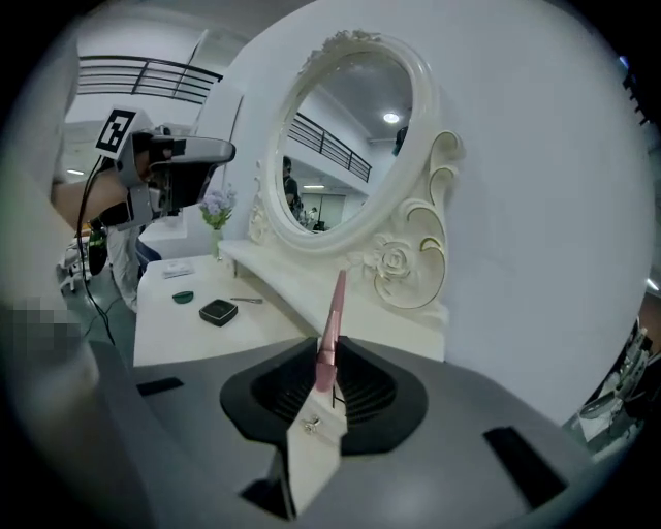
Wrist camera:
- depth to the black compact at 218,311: 28.1cm
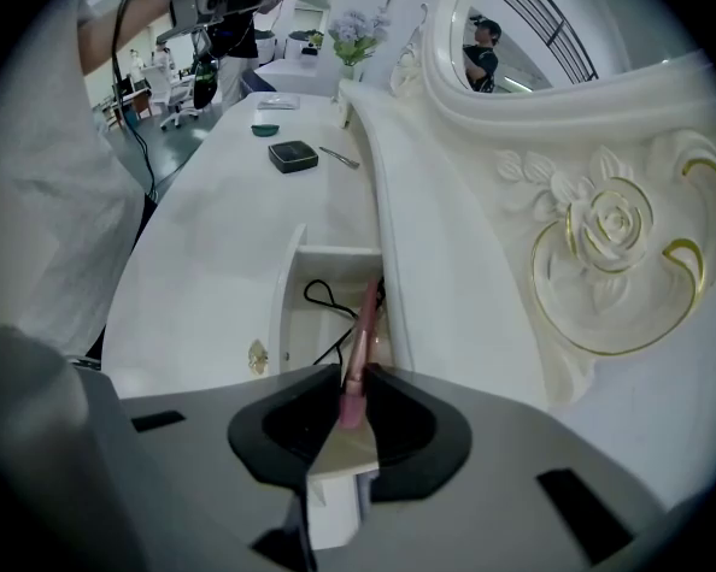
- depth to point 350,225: 22.8cm
